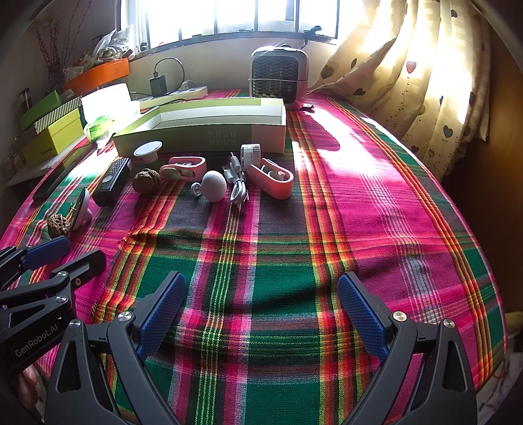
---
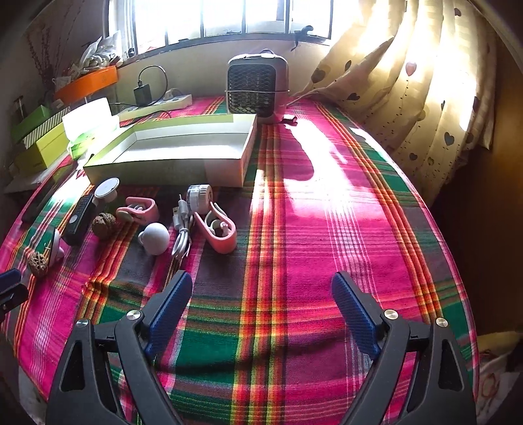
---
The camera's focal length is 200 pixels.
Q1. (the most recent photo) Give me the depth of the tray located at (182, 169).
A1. roughly 0.20 m

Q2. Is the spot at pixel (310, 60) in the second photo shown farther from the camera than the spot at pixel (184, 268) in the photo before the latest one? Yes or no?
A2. yes

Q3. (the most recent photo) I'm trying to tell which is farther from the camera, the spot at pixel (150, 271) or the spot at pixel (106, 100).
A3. the spot at pixel (106, 100)

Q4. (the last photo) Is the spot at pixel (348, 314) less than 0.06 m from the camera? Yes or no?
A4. no

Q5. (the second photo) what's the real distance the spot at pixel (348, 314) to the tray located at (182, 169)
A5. roughly 0.20 m

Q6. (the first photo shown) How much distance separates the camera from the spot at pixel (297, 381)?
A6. roughly 0.08 m

